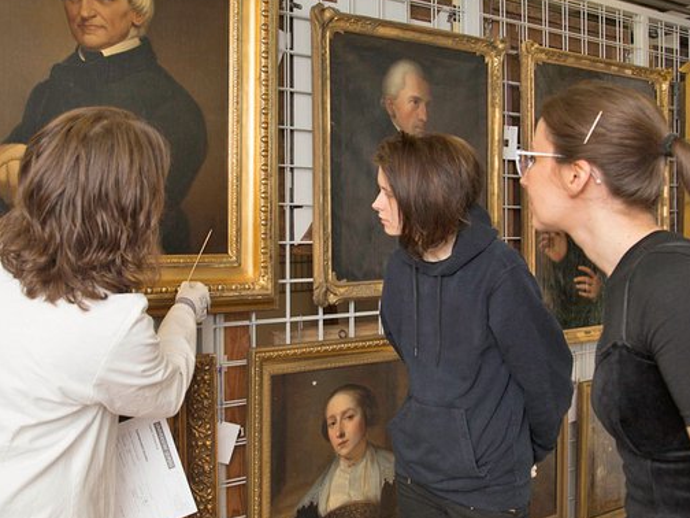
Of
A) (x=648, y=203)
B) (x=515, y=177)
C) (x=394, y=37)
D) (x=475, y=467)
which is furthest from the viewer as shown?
(x=515, y=177)

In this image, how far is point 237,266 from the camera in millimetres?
2130

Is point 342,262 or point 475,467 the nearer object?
point 475,467

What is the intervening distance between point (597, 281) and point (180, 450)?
2.00m

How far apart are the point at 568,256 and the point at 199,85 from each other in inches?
70.6

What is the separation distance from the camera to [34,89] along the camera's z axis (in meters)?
1.82

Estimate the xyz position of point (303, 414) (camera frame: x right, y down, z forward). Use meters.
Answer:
(-0.14, 0.52, 2.32)

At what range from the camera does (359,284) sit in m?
2.38

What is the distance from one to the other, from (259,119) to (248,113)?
0.04 meters

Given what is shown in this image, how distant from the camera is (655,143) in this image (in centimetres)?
123

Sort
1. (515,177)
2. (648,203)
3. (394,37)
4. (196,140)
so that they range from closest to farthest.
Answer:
(648,203)
(196,140)
(394,37)
(515,177)

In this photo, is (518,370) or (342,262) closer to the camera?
(518,370)

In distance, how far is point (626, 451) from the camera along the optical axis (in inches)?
44.9

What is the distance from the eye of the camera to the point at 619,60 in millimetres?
3260

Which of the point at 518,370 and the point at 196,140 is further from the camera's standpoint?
the point at 196,140

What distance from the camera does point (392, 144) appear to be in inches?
66.6

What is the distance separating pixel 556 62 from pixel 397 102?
888mm

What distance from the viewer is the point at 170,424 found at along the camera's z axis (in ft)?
6.90

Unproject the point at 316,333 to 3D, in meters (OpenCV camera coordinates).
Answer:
(-0.10, 0.25, 2.37)

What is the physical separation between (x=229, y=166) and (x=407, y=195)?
0.71 metres

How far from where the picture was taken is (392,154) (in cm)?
167

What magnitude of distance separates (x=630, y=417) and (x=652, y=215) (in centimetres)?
37

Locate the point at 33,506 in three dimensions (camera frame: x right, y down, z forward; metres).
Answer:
(-0.57, 0.45, 1.27)
